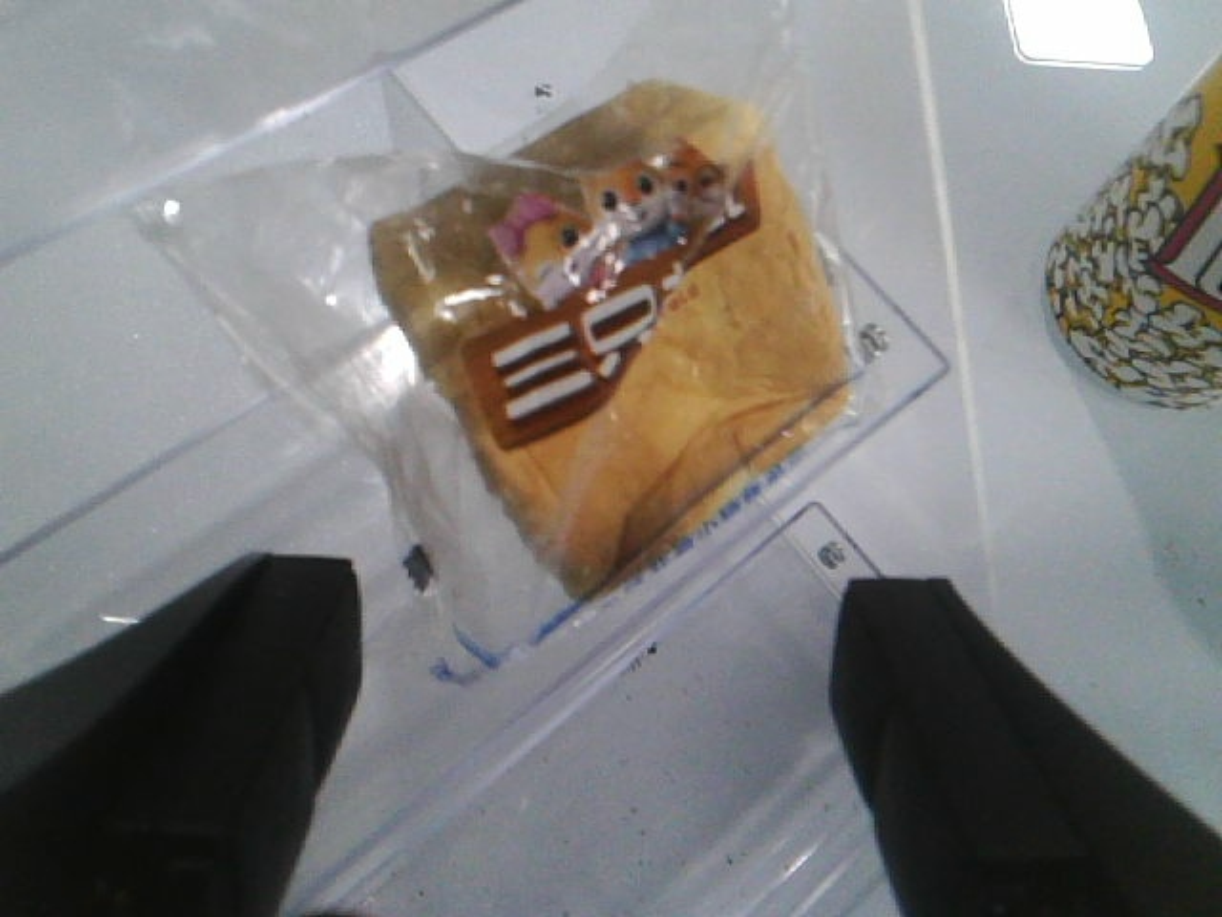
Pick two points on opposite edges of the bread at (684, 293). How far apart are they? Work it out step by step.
True size ≈ 6.9 cm
Edge pixels: (463, 420), (806, 225)
Size in the image = sqrt((806 - 463)^2 + (420 - 225)^2) = 395 px
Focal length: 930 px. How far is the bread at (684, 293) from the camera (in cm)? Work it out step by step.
Depth = focal length * true size / size in the image = 930 * 6.9 / 395 = 16.2 cm
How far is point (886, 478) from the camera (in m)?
0.332
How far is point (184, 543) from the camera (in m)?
0.292
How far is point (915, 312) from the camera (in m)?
0.360
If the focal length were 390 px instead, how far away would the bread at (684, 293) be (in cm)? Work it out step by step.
Depth = focal length * true size / size in the image = 390 * 6.9 / 395 = 6.8 cm
